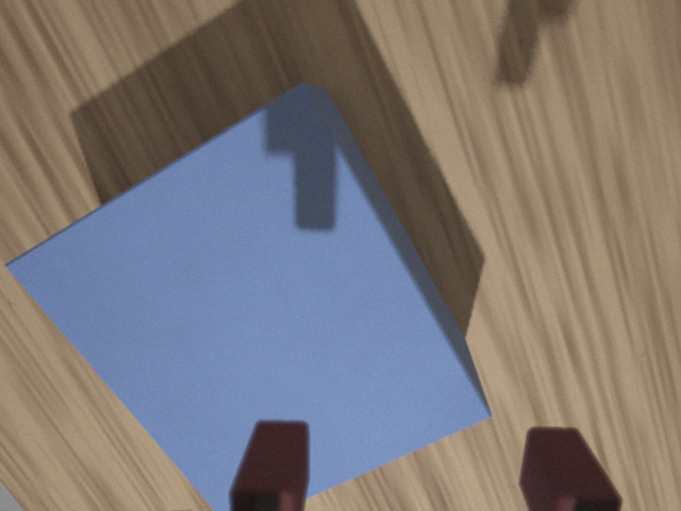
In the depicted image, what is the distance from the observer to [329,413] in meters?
0.142

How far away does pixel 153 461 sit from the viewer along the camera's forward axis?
219mm

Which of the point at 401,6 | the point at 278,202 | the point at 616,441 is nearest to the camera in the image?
the point at 278,202

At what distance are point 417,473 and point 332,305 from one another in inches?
4.82

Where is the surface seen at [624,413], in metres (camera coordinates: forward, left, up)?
(0.190, -0.124, -0.069)

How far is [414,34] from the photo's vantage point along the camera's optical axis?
0.501 ft

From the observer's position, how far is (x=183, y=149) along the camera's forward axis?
0.566 ft

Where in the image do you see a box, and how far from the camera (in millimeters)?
[262,303], 133 millimeters

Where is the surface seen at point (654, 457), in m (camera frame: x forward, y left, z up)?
(0.196, -0.142, -0.091)

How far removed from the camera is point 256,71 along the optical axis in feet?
0.530

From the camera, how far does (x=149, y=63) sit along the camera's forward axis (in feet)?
0.539

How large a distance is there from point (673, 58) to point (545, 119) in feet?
0.150

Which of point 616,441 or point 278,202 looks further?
point 616,441

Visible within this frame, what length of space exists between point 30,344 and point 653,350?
260mm

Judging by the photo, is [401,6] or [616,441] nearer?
[401,6]

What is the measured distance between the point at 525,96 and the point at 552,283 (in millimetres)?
72

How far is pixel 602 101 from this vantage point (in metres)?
0.153

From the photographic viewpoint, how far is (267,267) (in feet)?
0.424
